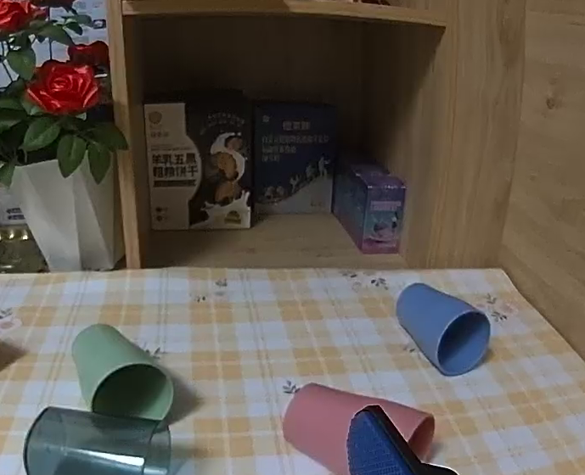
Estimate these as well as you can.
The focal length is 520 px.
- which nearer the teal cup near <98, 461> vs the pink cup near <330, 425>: The teal cup
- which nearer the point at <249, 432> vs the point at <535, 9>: The point at <249, 432>
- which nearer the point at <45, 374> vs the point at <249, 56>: The point at <45, 374>
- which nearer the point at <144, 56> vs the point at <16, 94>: The point at <16, 94>
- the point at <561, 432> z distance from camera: 44.4 cm
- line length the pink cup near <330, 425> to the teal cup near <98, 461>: 16.8 cm
